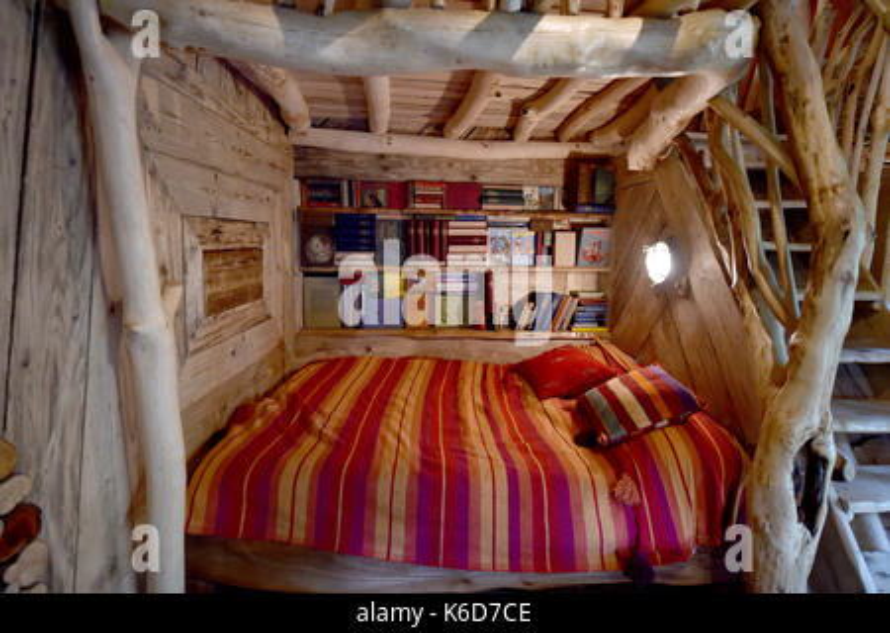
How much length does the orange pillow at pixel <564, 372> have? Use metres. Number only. 0.53
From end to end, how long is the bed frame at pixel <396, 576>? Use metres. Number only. 1.94
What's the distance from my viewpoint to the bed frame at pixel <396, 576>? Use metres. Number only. 1.65
